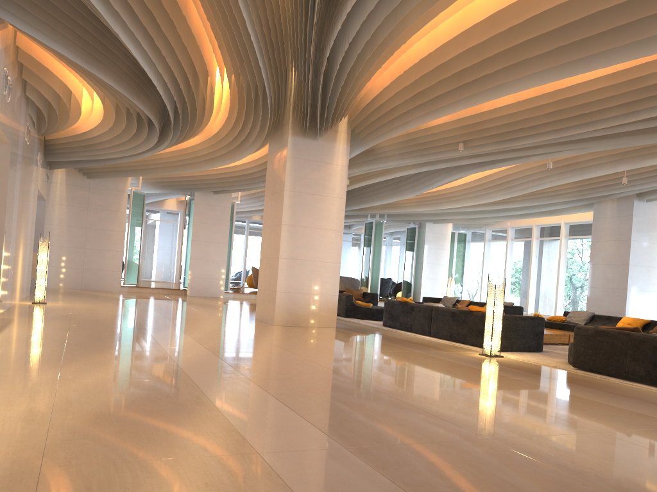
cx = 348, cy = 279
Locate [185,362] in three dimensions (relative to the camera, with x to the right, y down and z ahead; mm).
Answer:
(-1610, 832, 5617)

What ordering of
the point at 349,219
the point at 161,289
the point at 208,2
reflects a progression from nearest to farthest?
1. the point at 208,2
2. the point at 161,289
3. the point at 349,219

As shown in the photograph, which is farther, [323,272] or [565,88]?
[323,272]

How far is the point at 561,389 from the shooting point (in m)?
5.78

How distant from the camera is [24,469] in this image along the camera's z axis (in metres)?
2.50

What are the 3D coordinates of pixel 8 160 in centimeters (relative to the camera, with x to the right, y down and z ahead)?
(-515, -180, 862)

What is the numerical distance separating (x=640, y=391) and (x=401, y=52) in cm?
510

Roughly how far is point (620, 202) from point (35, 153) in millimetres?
14132

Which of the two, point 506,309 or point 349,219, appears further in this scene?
point 349,219

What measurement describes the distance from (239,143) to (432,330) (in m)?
5.68

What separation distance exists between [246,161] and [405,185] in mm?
4496

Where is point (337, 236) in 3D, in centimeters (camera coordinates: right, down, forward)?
(-21, -82, 1093)

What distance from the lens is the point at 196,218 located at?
1917cm

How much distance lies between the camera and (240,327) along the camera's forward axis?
9.61 metres

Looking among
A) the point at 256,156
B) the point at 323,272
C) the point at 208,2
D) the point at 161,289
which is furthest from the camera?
the point at 161,289

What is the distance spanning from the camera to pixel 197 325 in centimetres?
948

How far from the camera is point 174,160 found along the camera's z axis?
15094 millimetres

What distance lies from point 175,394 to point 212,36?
220 inches

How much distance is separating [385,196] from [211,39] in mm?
10737

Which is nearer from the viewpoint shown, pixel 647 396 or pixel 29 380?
pixel 29 380

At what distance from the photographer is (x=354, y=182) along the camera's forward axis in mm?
15658

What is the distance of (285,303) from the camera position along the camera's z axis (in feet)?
34.6

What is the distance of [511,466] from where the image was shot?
10.1ft
